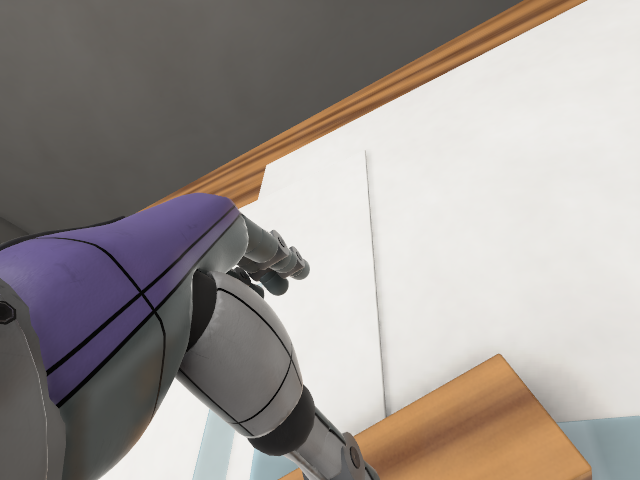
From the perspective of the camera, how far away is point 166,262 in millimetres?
77

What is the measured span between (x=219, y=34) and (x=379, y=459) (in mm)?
1379

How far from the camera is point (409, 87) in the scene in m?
0.688

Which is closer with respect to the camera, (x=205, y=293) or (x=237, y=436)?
(x=205, y=293)

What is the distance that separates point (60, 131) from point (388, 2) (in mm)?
1470

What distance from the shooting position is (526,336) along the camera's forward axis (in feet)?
0.998

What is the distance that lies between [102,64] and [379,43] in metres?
1.044

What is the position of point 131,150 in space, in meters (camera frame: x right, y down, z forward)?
(-0.871, -0.414, 1.607)

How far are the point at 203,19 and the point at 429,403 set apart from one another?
137.6 cm

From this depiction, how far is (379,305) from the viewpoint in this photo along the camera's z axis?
40.5 cm

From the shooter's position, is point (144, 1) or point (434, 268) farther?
point (144, 1)

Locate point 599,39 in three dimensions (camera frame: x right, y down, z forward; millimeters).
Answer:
(388, -278, 482)

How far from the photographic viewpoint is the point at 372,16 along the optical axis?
1170mm

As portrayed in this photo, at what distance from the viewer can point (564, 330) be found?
292mm

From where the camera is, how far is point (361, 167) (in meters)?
0.591

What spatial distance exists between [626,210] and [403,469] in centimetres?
30.6

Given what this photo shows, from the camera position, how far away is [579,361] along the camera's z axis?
0.274 meters

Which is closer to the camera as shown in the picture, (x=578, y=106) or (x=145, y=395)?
(x=145, y=395)

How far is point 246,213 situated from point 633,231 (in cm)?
58.7

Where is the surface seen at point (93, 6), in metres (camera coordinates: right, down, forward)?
(-0.771, -0.795, 1.185)

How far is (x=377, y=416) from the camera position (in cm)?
32.6

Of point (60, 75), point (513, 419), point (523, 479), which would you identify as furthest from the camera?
point (60, 75)

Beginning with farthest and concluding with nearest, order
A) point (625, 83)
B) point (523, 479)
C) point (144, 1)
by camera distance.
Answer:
point (144, 1)
point (625, 83)
point (523, 479)
